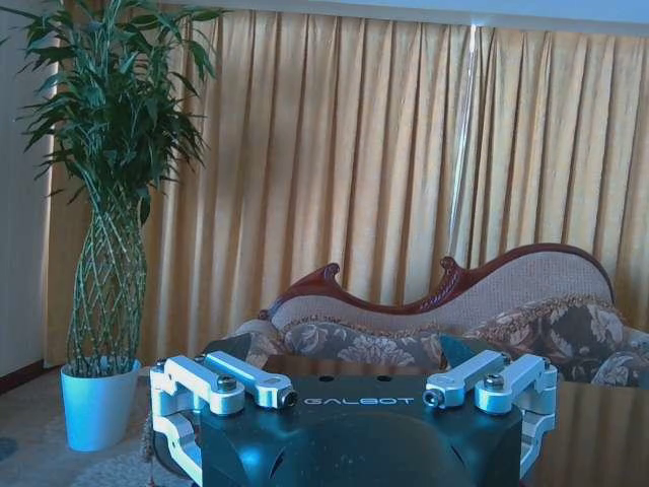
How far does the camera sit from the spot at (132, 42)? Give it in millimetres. 1851 mm
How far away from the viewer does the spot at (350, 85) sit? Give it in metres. 2.436 m
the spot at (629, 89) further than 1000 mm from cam yes
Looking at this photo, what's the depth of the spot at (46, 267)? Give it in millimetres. 2482 mm
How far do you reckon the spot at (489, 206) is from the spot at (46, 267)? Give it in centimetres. 279.2 cm
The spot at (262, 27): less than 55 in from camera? no
